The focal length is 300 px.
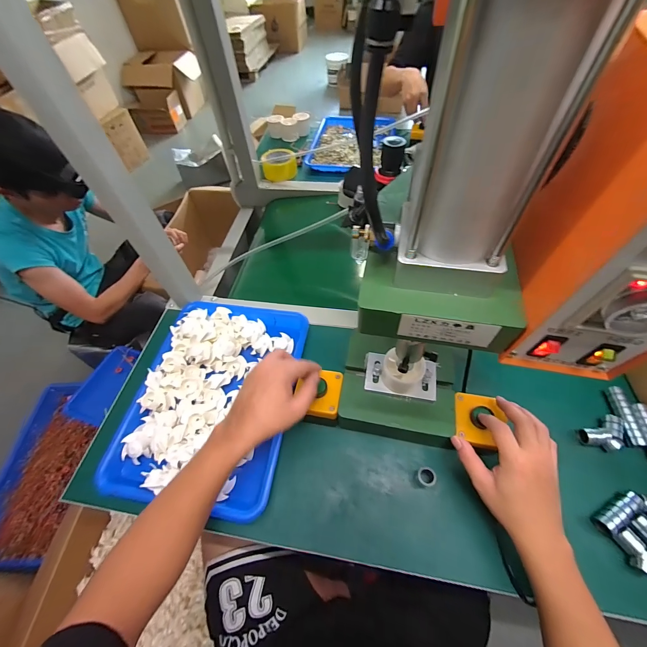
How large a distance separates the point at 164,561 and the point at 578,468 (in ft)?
1.879

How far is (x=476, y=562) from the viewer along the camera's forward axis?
0.376 metres

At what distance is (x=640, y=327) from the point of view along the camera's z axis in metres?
0.172

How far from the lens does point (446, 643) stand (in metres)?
0.480

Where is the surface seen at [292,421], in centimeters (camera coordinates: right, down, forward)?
(-3.8, 11.8, 36.5)

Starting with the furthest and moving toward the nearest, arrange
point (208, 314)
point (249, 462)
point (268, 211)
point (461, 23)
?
point (268, 211), point (208, 314), point (249, 462), point (461, 23)

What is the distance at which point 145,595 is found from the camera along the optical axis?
293mm

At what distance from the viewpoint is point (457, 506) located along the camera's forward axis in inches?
16.15

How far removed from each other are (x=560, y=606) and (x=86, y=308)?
1240mm

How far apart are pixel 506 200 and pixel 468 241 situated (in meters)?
0.031

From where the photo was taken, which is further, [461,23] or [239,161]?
[239,161]

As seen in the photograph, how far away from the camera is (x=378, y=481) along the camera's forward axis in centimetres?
42.7

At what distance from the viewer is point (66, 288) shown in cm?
92.4

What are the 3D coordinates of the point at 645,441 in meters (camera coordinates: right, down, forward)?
(0.448, 0.163, 0.419)

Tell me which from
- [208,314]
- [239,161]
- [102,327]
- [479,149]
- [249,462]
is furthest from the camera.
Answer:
[102,327]

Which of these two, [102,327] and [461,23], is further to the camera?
[102,327]

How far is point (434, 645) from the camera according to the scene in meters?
0.479

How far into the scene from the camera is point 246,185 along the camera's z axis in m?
0.885

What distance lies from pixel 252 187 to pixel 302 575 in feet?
3.047

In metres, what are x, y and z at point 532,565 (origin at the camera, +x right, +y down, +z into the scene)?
(0.220, 0.254, 0.317)

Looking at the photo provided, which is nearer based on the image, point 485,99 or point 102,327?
point 485,99

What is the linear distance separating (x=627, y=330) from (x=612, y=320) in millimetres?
12

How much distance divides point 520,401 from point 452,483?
210mm
